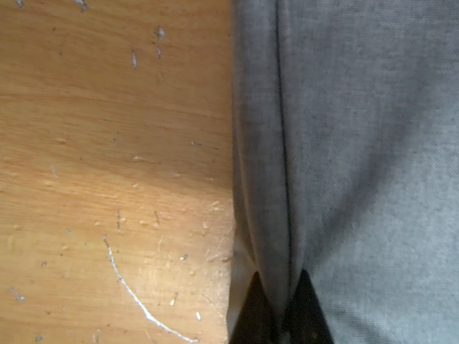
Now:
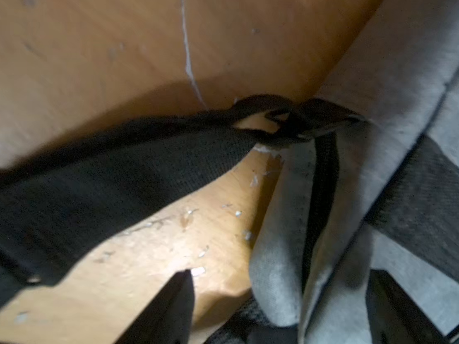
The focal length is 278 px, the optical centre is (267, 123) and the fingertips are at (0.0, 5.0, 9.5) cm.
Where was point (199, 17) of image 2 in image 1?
[137, 278]
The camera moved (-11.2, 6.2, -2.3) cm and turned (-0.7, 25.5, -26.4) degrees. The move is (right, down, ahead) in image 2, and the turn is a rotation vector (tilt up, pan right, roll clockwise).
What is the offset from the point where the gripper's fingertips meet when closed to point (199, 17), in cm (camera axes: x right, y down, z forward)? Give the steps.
Same point in image 1: (137, 278)
Lens distortion: small
Corrected for the turn = (137, 278) rotated by (0.7, -25.5, 26.4) degrees = (-166, 203)
Shift in x = -166 - 199 = -365 px
Pixels from centre = -166 - 267 = -433 px
Depth = (focal length * move right - pixels from centre * move ahead) / shift = (278 * (-11.2) - (-433) * (-2.3)) / (-365) = (-3113.6 - 995.9) / (-365) = -4109.5 / (-365) = 11.3 cm
Right of the camera ~ -2.8 cm
Down from the camera ~ -4.1 cm
Offset = (right, down, depth) - fingertips = (-2.8, -4.1, 11.3) - (0.0, 5.0, 9.5) = (-2.8, -9.1, 1.8) cm
Between the fingers? no
